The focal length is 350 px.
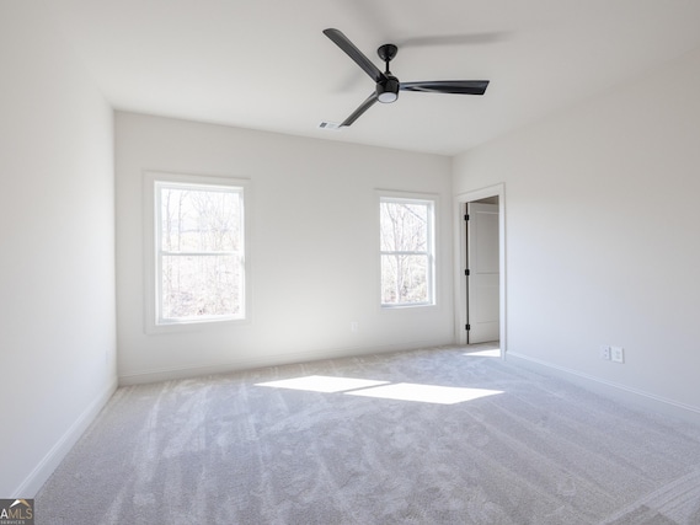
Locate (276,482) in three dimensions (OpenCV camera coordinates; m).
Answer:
(-0.40, 1.20, 1.89)

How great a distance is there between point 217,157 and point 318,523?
346 cm

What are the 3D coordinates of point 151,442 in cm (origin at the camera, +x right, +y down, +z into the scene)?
(-134, 121, 233)

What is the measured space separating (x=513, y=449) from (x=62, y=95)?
367 centimetres

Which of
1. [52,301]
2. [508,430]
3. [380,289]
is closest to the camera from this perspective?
[52,301]

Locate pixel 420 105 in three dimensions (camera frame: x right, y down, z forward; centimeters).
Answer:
(68, -152, 335)

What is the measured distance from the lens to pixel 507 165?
163 inches

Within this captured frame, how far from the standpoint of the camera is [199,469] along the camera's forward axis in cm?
202

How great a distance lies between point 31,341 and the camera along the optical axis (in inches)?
71.3

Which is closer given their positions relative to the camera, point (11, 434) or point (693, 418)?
point (11, 434)

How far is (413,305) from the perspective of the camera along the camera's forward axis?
483 cm

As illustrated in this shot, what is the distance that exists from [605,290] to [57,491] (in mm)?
4165

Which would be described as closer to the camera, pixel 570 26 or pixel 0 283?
pixel 0 283

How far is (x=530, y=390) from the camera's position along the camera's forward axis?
3.22m

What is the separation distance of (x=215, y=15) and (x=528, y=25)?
6.52 feet

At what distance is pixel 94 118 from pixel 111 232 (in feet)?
3.31

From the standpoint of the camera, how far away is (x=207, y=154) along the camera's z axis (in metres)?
3.73

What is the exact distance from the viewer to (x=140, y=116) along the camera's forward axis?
137 inches

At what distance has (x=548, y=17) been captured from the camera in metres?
2.18

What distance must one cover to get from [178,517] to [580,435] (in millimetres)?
2495

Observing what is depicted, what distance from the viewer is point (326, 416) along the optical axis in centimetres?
269

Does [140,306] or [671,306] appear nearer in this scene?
[671,306]

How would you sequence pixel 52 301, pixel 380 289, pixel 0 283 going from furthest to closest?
pixel 380 289 → pixel 52 301 → pixel 0 283
